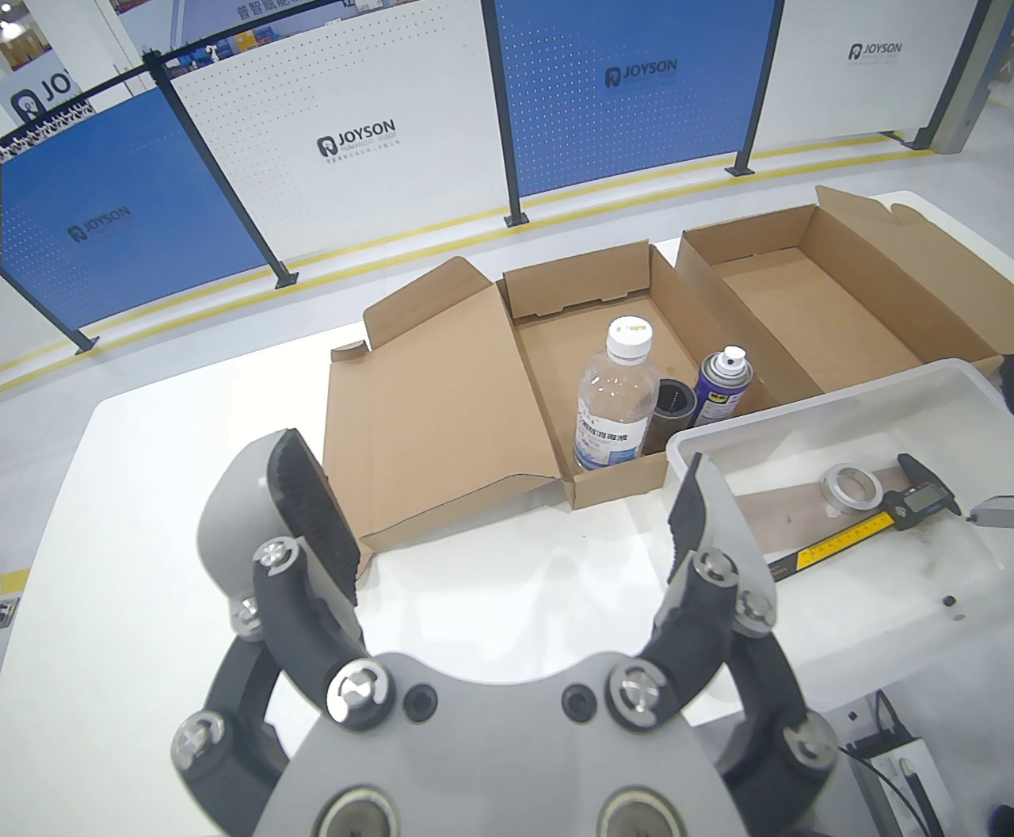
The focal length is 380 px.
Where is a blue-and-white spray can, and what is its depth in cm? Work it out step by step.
Pixel: (723, 379)
Edge pixels: (698, 378), (739, 399)
Apparent span = √((739 - 698)² + (399 - 378)²) = 46 px
True span ≈ 4.0 cm
Distance = focal length × true span / apparent span = 380 × 4.0 / 46 = 33.0 cm
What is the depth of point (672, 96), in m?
1.951
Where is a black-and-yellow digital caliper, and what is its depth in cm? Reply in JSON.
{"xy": [903, 510], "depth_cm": 32.1}
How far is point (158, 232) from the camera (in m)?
1.991
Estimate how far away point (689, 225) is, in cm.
200.5
